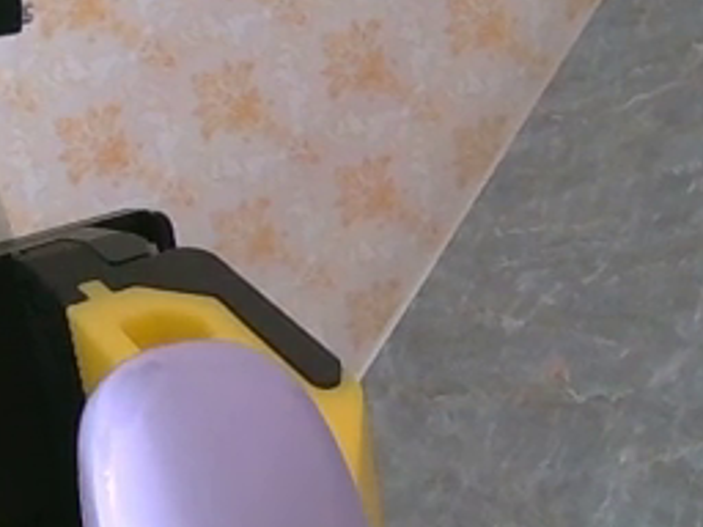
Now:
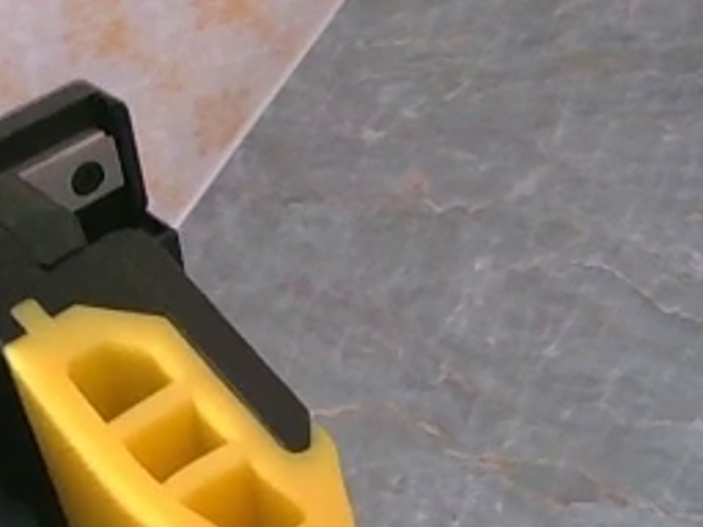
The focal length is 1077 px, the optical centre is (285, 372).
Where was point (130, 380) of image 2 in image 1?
moved
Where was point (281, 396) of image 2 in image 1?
moved
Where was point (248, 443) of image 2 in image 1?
moved
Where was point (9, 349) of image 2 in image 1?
moved
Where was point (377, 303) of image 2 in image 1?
[523, 498]
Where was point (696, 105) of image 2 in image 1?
out of view
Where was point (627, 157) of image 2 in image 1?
out of view
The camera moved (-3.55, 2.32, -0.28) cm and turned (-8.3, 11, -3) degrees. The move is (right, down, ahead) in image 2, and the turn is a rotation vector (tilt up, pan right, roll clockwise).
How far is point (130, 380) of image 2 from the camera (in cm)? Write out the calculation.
In image 1: it moved, so can't triangulate
Depth by eye ≈ 13.8 cm
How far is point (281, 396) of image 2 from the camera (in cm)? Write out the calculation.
In image 1: it moved, so can't triangulate
Depth by eye ≈ 13.4 cm
